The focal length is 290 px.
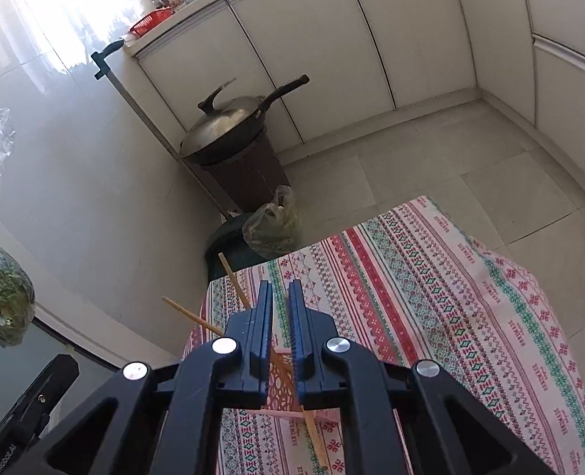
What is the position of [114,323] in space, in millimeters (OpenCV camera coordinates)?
(-307, 155, 416)

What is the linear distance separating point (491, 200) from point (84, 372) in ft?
3.36

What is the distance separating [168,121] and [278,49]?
1.612ft

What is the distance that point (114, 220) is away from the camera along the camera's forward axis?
614mm

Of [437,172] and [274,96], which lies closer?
[274,96]

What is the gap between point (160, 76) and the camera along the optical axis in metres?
0.86

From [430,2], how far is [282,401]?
3.949 ft

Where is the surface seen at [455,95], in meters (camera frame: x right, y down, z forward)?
(0.696, -0.582, 0.961)

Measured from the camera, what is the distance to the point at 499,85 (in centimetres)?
74.2

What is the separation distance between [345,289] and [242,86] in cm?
84.4

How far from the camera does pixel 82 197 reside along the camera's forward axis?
523 millimetres

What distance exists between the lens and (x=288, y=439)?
311 mm

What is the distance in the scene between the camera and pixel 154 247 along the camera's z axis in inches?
28.92

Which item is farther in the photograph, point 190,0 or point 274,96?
point 190,0

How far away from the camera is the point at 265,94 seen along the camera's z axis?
96.1 centimetres

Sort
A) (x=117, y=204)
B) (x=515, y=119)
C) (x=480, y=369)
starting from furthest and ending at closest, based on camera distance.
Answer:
(x=515, y=119) → (x=117, y=204) → (x=480, y=369)

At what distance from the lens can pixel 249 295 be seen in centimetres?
49.7

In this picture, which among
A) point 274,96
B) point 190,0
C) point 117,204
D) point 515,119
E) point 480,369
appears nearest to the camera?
point 480,369

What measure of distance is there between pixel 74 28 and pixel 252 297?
0.95 m

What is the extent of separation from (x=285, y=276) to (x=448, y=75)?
3.403ft

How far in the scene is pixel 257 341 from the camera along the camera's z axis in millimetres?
86

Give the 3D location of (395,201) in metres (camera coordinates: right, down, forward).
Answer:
(0.321, -0.108, 0.855)
